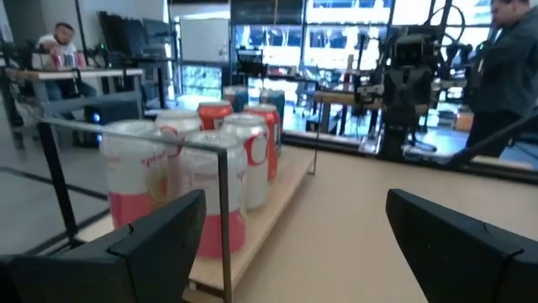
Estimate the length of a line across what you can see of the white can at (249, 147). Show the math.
Physical size ≈ 12.2 cm
Edge pixels: (239, 114), (266, 198)
Size in the image = √((266 - 239)² + (198 - 114)²) = 88 px
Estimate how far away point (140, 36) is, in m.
2.53
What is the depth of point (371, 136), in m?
0.79
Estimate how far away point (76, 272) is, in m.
0.05
